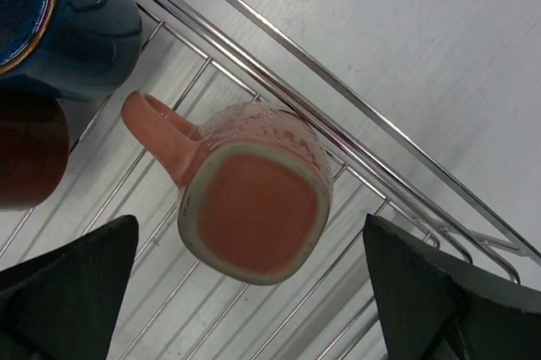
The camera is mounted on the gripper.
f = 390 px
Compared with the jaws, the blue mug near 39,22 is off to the left.
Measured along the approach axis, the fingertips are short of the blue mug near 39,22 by 4.1 cm.
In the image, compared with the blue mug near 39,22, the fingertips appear lower.
